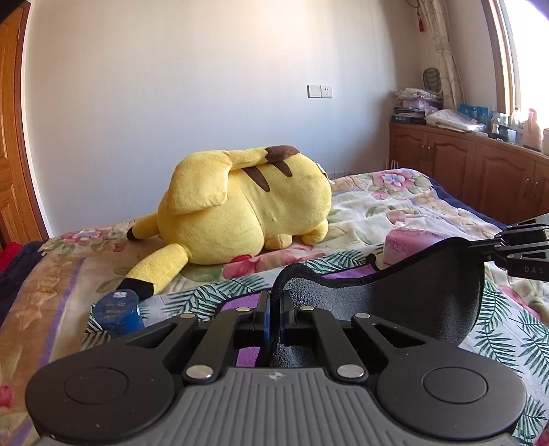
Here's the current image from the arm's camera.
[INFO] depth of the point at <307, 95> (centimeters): 142
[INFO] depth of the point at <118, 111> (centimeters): 111
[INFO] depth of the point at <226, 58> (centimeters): 118
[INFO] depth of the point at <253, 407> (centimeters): 5
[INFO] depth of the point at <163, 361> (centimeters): 6
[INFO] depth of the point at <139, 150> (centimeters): 126
